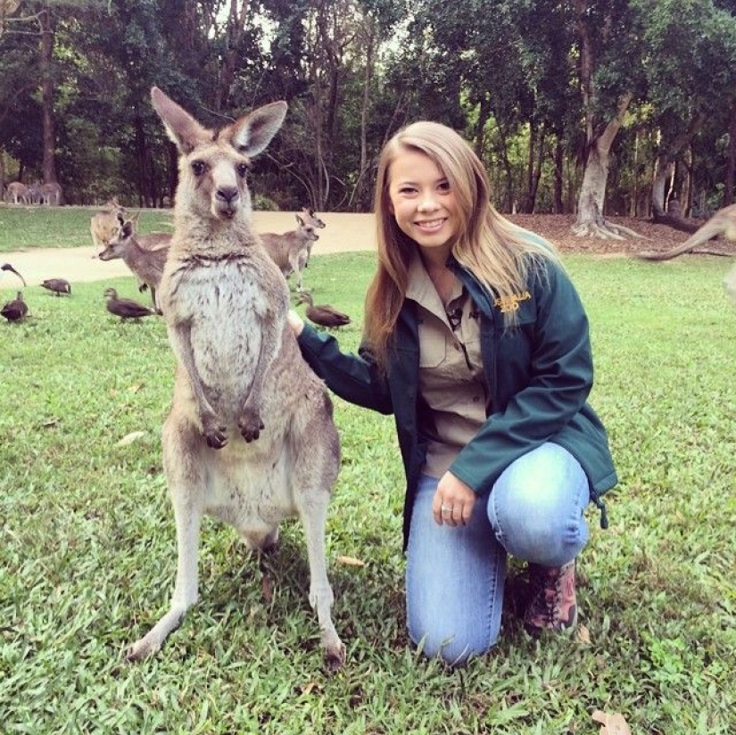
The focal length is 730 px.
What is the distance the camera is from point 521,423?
1.79 meters

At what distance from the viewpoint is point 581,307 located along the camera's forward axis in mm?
1873

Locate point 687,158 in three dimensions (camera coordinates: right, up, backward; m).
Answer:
(9.88, 6.47, -22.61)

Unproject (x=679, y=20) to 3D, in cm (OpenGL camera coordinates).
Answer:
(467, 519, -1095)

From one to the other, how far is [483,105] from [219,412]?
1904 centimetres

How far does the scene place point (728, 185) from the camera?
16.9 metres

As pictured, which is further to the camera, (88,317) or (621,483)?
(88,317)

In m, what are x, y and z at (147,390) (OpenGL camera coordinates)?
(-1.25, -0.13, -4.16)

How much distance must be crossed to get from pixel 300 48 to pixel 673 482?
20.1 metres

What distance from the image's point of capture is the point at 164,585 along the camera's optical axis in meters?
2.14

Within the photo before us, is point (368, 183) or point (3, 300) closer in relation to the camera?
point (3, 300)

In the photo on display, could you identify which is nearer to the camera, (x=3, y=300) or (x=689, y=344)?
(x=689, y=344)

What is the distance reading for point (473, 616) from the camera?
1.87 m

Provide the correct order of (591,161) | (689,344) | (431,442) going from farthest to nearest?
(591,161)
(689,344)
(431,442)

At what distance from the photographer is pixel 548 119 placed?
1684cm

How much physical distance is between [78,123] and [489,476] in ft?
76.1

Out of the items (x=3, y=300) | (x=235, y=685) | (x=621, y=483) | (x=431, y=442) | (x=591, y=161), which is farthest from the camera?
(x=591, y=161)

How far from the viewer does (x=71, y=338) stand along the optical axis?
545 cm

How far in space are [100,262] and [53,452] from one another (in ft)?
28.6

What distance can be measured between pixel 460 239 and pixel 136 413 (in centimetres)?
237

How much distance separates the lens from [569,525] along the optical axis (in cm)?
174

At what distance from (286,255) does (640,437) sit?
5530 millimetres

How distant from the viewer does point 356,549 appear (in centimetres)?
241
